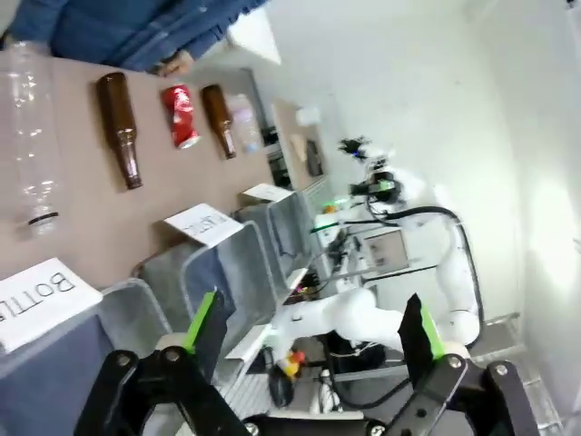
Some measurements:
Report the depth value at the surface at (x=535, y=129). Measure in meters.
roughly 2.19 m
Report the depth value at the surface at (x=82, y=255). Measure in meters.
roughly 0.39 m
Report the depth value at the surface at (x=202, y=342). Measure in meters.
roughly 0.12 m
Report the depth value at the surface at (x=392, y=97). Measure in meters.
roughly 3.01 m
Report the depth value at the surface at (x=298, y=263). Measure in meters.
roughly 0.99 m
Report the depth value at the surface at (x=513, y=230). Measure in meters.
roughly 3.06 m
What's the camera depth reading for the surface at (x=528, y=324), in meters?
roughly 3.03 m
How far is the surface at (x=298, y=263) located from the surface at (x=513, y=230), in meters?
roughly 3.19 m
